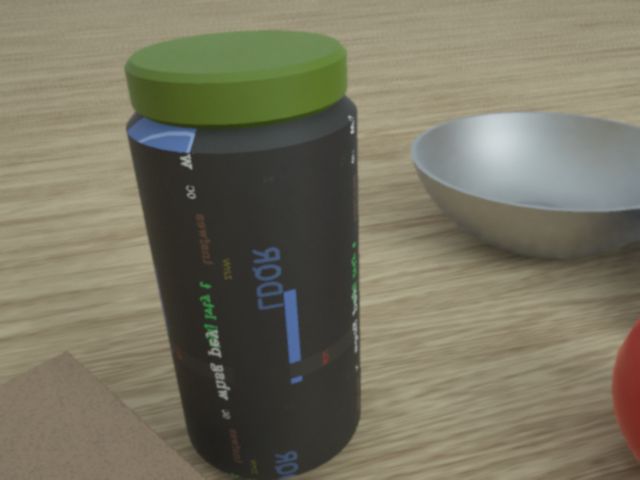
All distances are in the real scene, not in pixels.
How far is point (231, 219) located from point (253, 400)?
68mm

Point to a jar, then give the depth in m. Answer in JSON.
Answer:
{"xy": [254, 240], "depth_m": 0.174}

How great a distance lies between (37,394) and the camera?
24.6 cm

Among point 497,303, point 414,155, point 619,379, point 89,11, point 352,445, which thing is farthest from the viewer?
point 89,11

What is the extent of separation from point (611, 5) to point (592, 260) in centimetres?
104.3

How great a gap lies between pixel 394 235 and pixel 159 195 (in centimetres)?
23.9

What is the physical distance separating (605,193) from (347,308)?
0.276 meters

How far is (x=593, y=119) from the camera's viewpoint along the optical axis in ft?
1.383

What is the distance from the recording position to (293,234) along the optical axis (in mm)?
177

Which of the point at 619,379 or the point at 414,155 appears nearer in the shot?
the point at 619,379

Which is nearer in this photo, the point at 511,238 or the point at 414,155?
the point at 511,238

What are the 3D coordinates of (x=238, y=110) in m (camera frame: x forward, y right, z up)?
(0.159, -0.021, 0.034)

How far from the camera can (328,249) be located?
0.615 feet

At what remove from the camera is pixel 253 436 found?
21.1cm

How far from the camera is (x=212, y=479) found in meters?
0.230

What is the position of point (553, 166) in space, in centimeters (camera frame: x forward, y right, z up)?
(43.3, 16.7, 5.3)

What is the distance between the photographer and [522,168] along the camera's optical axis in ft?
1.436

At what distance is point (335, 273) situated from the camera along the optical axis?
0.636 ft
